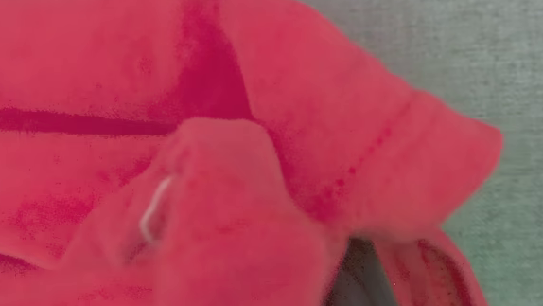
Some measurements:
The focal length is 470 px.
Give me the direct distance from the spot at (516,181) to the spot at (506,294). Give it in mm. Somewhere around 28 mm.
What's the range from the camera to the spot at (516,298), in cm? Estimated at 11.6 cm.
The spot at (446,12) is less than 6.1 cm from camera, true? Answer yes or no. No
